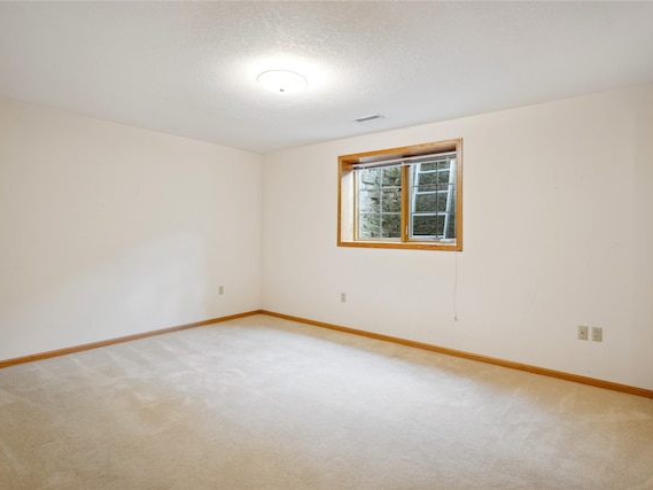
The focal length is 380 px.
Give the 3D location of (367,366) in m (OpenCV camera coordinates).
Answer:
(0.37, 1.08, 3.34)

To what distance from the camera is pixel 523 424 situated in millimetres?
2304

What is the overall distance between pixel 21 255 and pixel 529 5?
4258mm

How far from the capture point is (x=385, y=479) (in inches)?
70.1

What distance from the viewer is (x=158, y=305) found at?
14.5 ft

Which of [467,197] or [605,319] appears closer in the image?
[605,319]

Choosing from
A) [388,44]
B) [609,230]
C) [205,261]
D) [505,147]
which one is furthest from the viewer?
[205,261]

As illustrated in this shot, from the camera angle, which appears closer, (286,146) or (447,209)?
(447,209)

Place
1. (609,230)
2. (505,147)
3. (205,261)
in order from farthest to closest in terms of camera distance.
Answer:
(205,261) → (505,147) → (609,230)

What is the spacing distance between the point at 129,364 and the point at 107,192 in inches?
71.0

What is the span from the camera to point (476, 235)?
11.6 feet

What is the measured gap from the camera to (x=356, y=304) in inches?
176

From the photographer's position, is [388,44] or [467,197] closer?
[388,44]

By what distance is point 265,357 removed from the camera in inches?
140

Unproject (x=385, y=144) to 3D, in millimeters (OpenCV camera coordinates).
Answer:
(658, -1132, 4220)

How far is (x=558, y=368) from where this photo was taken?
3087mm

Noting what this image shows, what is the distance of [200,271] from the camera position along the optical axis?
4843mm

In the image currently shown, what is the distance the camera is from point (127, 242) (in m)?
4.15

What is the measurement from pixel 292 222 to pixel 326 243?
2.24 ft

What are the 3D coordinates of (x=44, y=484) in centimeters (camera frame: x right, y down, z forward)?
(-128, 109, 175)

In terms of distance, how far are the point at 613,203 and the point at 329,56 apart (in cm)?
239

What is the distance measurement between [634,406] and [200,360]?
338cm

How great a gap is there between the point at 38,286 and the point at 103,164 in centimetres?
133
